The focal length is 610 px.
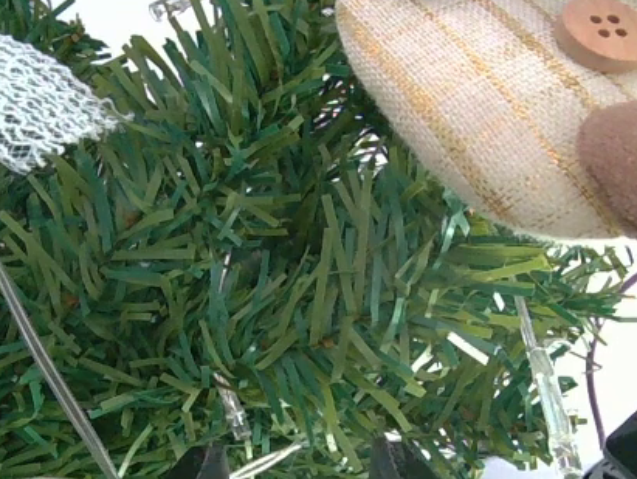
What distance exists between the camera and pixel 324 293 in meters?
0.113

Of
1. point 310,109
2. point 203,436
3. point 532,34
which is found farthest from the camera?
point 203,436

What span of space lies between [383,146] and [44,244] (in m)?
0.083

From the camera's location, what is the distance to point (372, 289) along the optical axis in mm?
113

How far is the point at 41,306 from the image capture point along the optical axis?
140 mm

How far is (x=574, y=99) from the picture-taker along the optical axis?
9.3 cm

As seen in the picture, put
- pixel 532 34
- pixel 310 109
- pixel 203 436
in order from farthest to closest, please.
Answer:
pixel 203 436, pixel 310 109, pixel 532 34

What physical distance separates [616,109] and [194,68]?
73mm

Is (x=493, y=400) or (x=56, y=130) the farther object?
(x=493, y=400)

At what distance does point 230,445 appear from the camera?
0.143 m

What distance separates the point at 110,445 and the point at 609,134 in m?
0.132

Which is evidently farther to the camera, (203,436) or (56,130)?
(203,436)

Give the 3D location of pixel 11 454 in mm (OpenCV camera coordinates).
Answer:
(-76, 53, 145)

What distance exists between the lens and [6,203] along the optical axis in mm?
145

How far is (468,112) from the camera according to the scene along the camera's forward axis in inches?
3.65

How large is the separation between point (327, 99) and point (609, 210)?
0.198 feet

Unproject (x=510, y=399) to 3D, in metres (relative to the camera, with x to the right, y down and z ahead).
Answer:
(0.043, 0.036, 0.135)

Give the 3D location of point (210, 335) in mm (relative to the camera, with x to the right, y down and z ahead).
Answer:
(-22, 20, 124)

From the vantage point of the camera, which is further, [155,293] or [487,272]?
[155,293]

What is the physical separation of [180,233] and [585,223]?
0.279 feet

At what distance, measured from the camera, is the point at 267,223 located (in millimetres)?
130

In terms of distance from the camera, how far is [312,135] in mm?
126

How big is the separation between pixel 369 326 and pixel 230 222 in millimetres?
38
